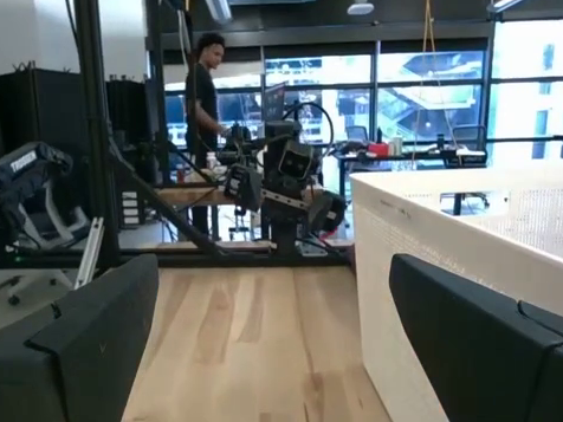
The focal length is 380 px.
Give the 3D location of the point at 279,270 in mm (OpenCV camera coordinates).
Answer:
(-5, 112, 733)

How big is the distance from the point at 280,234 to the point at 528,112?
15.664ft

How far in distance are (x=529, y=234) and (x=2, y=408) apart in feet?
1.749

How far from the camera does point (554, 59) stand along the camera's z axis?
4446 mm

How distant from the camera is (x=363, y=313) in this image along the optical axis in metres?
0.408

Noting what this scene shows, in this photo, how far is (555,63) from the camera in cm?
445.2

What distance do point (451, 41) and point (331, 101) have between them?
145.2 cm

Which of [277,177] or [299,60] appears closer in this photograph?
[277,177]

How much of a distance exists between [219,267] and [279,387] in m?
0.376

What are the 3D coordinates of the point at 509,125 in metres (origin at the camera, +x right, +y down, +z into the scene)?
(2.543, -0.956, 4.530)

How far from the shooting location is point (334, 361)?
0.442m

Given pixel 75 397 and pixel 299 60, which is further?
pixel 299 60

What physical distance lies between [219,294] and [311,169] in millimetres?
250

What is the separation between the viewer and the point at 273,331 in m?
0.507

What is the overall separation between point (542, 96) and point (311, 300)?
16.438 feet

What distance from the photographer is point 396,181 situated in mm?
456

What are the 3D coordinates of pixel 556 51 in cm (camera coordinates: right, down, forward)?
(297.8, -173.7, 443.3)

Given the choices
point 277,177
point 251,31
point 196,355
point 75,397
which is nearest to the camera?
point 75,397

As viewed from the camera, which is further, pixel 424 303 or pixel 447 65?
pixel 447 65

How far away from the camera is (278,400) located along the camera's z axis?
0.376 meters

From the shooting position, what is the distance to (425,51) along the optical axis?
4451 mm

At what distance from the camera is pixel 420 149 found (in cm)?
435.2

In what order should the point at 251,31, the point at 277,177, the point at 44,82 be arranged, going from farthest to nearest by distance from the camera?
1. the point at 251,31
2. the point at 44,82
3. the point at 277,177
